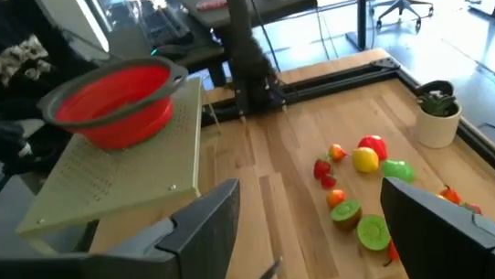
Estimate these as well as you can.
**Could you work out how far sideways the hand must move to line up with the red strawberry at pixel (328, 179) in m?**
0.062 m to the right

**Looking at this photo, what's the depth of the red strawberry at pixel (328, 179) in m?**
Approximately 0.536 m

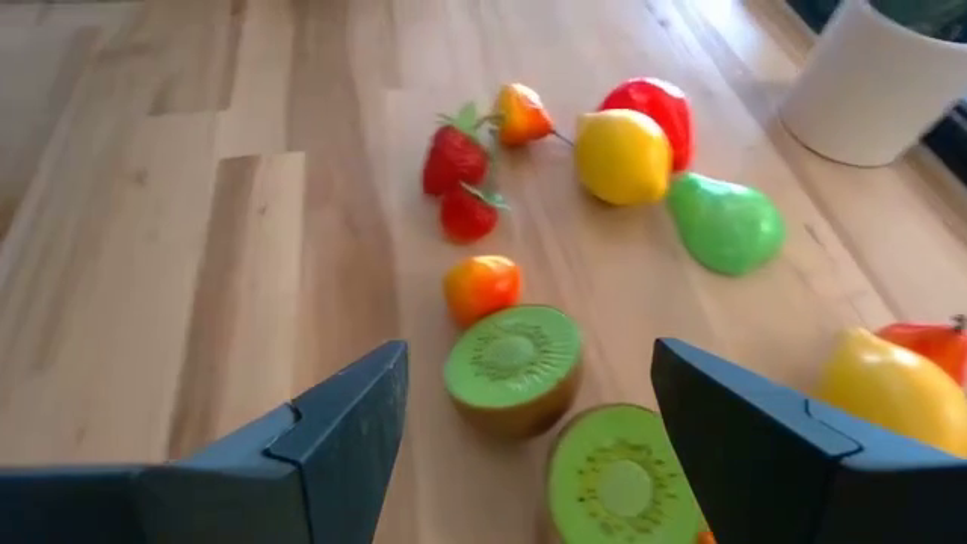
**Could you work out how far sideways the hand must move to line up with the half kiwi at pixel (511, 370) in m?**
0.004 m to the left

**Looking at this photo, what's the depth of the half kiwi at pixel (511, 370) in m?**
Approximately 0.164 m

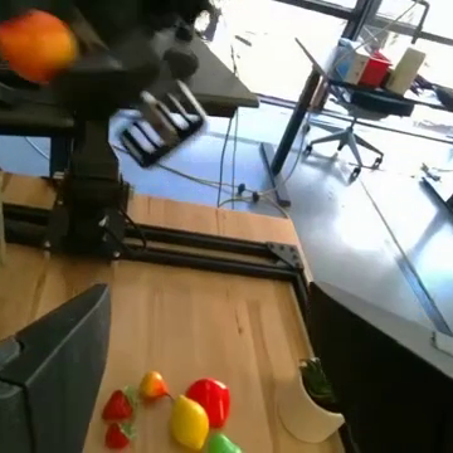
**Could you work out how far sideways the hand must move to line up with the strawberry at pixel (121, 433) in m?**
0.072 m to the left

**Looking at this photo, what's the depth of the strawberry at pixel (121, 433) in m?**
Approximately 0.443 m

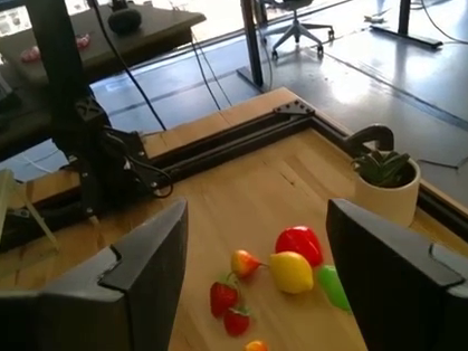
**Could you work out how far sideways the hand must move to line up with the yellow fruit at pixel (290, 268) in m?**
0.057 m to the right

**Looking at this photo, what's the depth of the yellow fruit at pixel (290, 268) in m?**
Approximately 0.400 m

